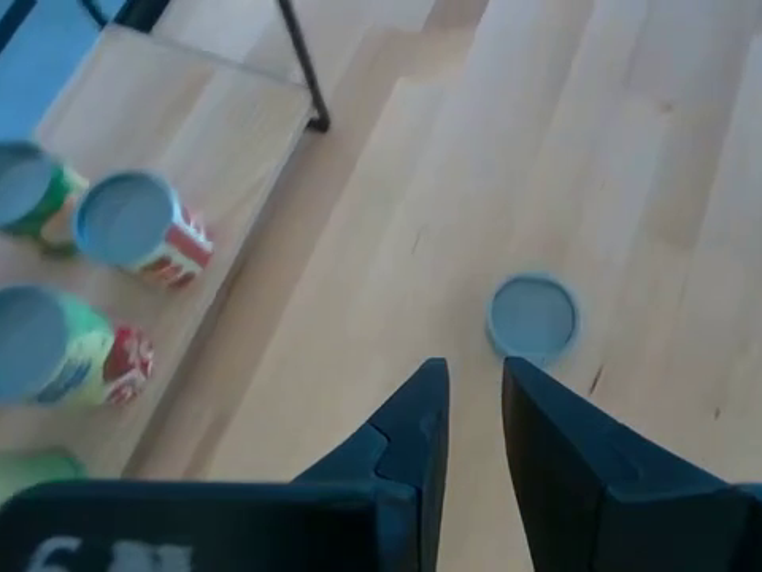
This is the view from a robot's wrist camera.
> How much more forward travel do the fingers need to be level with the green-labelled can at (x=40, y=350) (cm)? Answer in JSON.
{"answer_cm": 14.8}
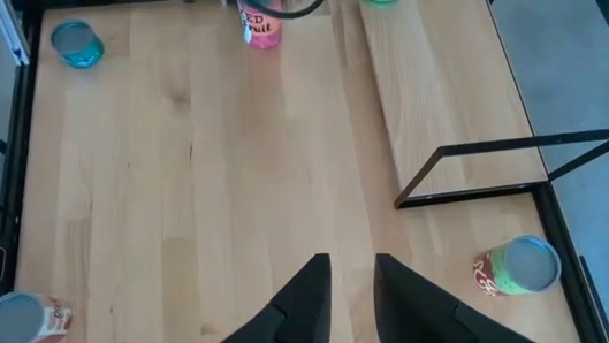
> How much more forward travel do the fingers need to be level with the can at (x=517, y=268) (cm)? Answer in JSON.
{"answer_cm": 27.4}
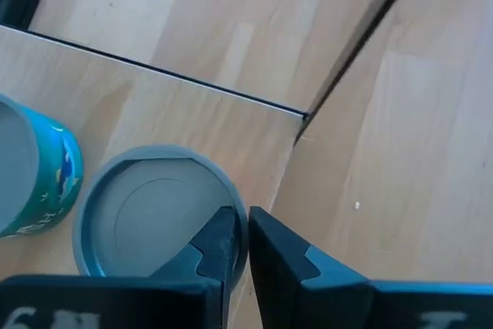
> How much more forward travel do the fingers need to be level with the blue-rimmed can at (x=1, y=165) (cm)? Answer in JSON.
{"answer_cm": 2.1}
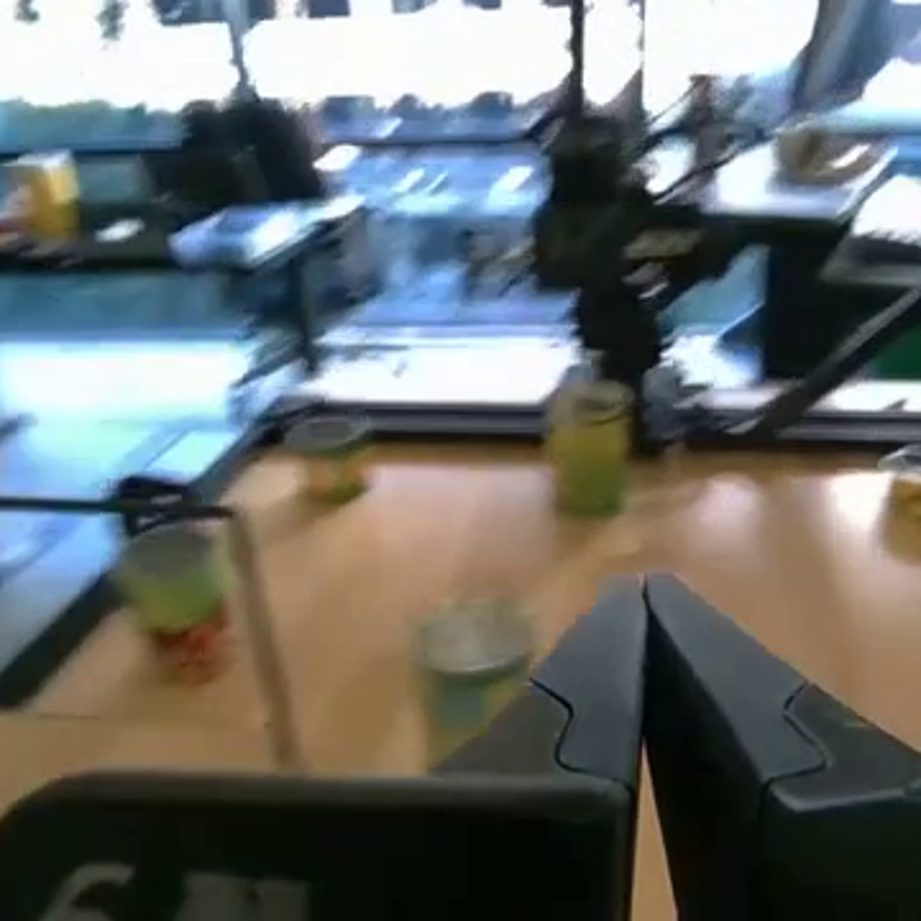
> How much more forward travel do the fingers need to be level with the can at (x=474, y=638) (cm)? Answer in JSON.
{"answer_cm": 27.6}
